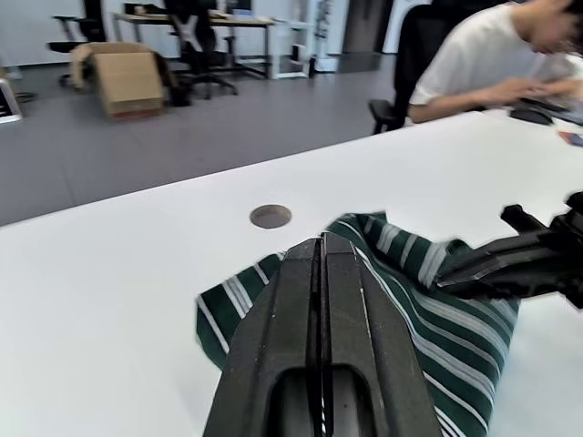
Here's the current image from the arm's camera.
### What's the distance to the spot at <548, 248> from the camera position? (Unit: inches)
Around 7.0in.

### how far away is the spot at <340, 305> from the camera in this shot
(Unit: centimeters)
Around 6.2cm.

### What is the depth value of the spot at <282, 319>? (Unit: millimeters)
Around 61mm.

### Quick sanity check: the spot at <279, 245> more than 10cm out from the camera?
Yes.

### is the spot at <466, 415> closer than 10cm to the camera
No.

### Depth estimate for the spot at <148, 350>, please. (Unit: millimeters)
Around 235mm.

